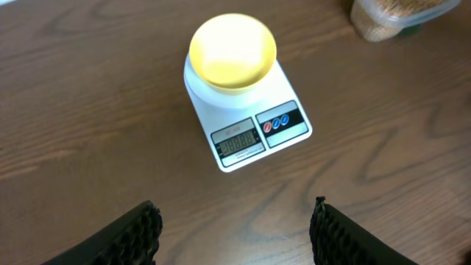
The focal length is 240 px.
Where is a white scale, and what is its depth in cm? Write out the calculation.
Position in the image: (255, 122)
Endpoints: (198, 118), (288, 80)
Apparent span = √((288 - 198)² + (118 - 80)²) = 98 px
Actual span ≈ 15.2 cm
Distance = focal length · actual span / apparent span = 240 · 15.2 / 98 = 37.2 cm
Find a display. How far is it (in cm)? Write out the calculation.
Position in the image: (243, 140)
Endpoints: (220, 150), (253, 136)
Apparent span = √((253 - 220)² + (150 - 136)²) = 36 px
Actual span ≈ 5.2 cm
Distance = focal length · actual span / apparent span = 240 · 5.2 / 36 = 34.7 cm
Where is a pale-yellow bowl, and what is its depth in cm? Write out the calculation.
Position in the image: (232, 45)
Endpoints: (204, 80), (261, 22)
Apparent span = √((261 - 204)² + (80 - 22)²) = 81 px
Actual span ≈ 11.5 cm
Distance = focal length · actual span / apparent span = 240 · 11.5 / 81 = 34.1 cm
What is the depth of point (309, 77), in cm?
40.4
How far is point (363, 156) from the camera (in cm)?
36.4
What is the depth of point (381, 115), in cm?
38.3
